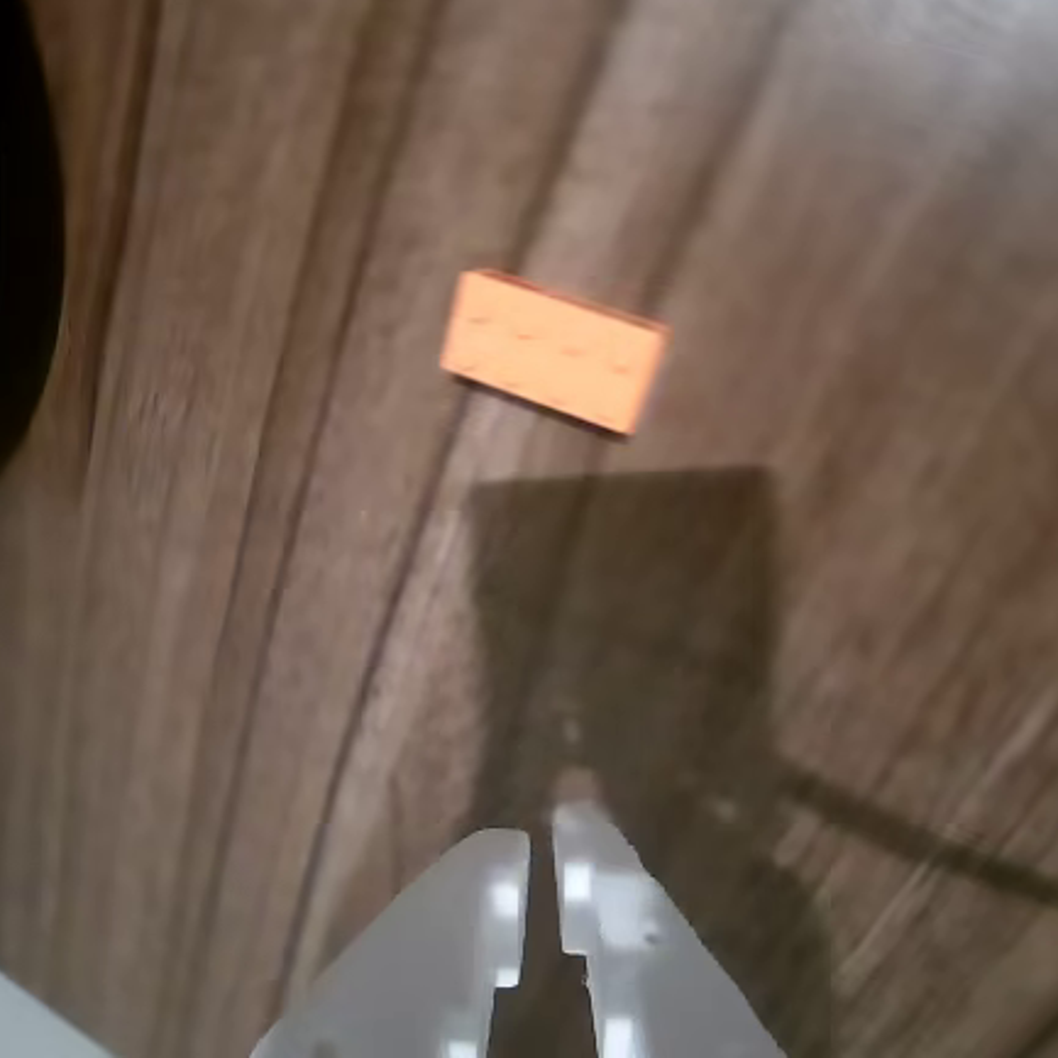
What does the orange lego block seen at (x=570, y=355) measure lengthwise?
roughly 35 millimeters
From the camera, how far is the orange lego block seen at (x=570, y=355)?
roughly 137 millimeters
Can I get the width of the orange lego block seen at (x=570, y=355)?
roughly 17 millimeters
